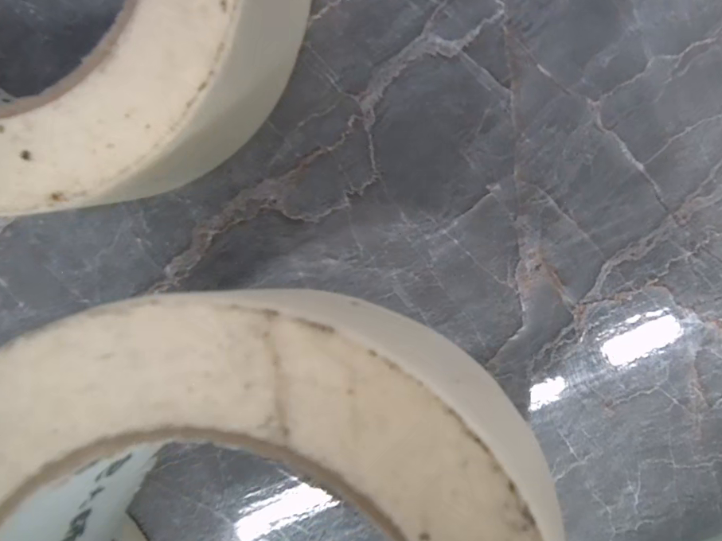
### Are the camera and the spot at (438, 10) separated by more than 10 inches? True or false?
False.

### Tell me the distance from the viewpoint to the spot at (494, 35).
13.8 centimetres.

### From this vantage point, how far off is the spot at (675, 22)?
12.7 centimetres.

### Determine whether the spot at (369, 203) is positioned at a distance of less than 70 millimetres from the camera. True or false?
False.

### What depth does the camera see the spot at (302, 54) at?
15.0 centimetres.

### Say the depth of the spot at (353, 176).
15.3 centimetres.

